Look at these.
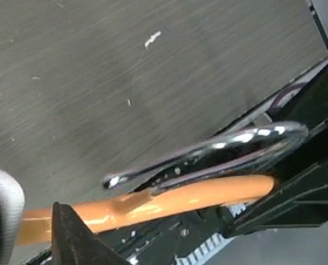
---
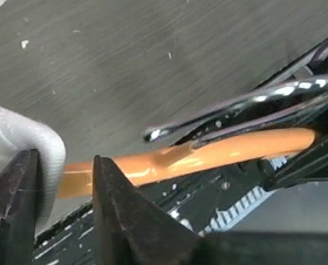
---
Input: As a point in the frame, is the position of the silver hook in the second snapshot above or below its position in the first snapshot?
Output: Above.
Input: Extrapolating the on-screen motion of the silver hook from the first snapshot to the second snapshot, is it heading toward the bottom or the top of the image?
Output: The top.
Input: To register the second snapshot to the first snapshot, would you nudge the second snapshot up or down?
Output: Down.
